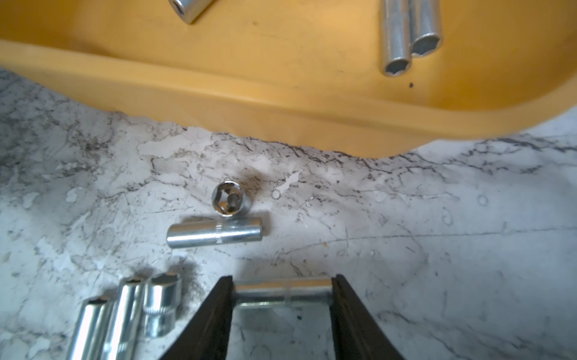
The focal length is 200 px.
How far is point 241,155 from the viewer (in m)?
0.118

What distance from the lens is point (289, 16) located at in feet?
0.440

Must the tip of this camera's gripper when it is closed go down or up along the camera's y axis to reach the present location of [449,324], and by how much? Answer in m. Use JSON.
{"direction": "down", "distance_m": 0.018}

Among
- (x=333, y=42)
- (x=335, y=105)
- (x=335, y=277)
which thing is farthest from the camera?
(x=333, y=42)

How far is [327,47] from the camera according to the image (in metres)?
0.129

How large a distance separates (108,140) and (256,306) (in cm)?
12.4

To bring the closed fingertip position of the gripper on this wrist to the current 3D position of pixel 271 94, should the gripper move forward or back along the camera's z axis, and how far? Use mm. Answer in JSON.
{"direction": "back", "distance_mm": 42}

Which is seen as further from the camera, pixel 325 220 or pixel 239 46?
pixel 239 46

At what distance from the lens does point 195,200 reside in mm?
114

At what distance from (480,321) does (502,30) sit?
0.411 ft

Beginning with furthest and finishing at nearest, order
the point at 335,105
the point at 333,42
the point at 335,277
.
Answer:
1. the point at 333,42
2. the point at 335,277
3. the point at 335,105

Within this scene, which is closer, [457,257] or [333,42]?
[457,257]

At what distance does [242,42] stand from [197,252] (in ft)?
0.404

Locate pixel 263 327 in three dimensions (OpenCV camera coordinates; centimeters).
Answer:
(-0.9, 7.0, 10.1)

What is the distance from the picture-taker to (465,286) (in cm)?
10.3

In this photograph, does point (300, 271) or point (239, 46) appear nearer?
point (300, 271)

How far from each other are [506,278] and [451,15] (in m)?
0.134

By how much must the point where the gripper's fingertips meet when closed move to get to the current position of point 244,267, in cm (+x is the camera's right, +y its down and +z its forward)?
(-2.0, -0.6, 1.2)

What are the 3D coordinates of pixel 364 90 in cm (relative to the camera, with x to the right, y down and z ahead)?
(5.0, -4.8, 12.3)

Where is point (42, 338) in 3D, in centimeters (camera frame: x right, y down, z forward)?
(-12.2, 7.8, 10.3)

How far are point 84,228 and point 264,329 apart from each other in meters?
0.112

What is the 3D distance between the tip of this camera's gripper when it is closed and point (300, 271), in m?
0.014

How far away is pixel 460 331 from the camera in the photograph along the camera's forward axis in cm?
9.9

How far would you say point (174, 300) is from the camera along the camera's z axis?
0.099 m

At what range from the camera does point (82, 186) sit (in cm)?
11.8

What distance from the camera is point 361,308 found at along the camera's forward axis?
0.073 m

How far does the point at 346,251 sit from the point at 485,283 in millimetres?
71
